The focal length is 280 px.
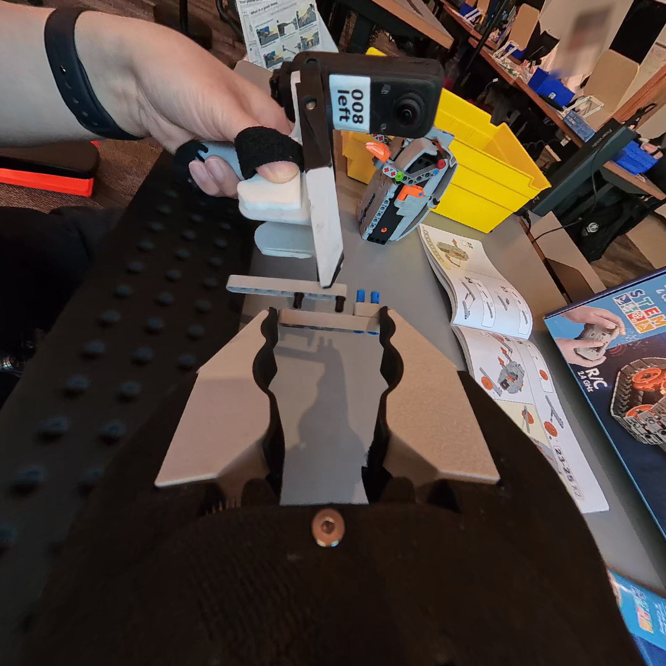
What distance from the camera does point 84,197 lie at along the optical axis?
3.532ft

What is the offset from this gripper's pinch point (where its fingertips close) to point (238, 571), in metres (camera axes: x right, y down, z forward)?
(-0.014, 0.052, -0.108)

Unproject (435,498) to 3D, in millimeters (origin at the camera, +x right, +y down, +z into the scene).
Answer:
(24, 39, 65)

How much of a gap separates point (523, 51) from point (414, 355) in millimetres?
3953

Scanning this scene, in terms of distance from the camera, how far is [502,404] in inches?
10.93

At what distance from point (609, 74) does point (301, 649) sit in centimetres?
296.4

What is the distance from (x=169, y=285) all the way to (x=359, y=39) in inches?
64.76

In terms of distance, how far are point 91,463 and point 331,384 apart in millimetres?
147

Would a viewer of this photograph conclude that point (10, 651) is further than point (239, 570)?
Yes

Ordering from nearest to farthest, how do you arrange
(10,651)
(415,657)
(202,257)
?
(415,657)
(10,651)
(202,257)

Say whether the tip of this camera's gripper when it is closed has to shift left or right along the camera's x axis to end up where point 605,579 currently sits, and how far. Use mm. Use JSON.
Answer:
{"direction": "right", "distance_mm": 47}

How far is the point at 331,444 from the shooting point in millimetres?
200

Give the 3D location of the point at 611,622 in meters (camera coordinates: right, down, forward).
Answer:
(0.043, 0.044, 0.043)

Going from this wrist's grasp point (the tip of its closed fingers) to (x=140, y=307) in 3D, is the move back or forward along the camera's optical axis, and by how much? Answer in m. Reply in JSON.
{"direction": "forward", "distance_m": 0.025}

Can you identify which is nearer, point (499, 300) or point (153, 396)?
point (153, 396)

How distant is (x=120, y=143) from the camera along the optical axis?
1271mm

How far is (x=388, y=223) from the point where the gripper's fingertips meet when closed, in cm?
21.5

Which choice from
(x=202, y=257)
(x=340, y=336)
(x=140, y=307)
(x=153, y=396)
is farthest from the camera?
(x=340, y=336)

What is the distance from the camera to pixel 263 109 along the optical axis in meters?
0.185

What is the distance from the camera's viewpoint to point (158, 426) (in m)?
0.074

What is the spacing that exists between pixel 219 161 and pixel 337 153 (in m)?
0.308

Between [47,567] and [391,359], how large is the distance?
0.159 meters

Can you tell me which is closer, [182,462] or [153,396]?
[182,462]

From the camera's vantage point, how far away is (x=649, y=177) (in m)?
1.976

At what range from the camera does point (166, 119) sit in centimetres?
17.8

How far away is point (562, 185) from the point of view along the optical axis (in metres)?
0.583

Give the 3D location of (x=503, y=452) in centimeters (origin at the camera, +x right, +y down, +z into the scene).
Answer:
(4.1, 2.9, 6.7)
